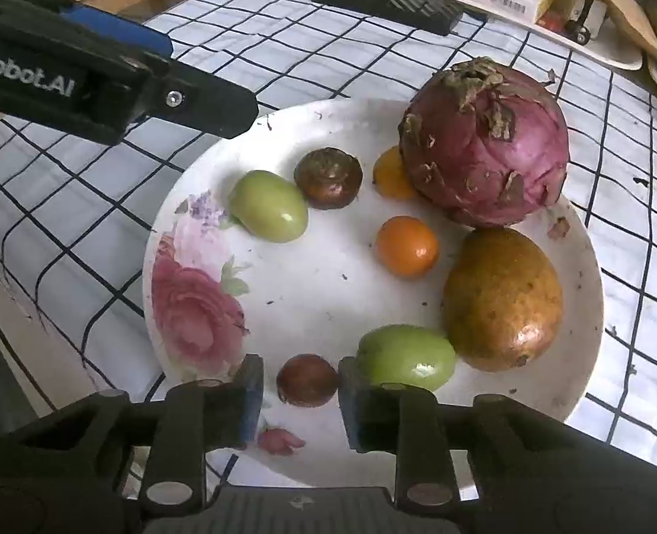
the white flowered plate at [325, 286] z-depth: 20.1 cm
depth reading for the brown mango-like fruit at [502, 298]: 15.9 cm
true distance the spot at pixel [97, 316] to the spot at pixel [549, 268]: 20.6 cm
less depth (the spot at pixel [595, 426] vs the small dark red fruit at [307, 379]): the small dark red fruit at [307, 379]
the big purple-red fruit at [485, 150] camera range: 15.5 cm
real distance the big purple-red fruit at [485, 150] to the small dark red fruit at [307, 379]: 10.3 cm
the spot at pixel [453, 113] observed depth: 15.9 cm
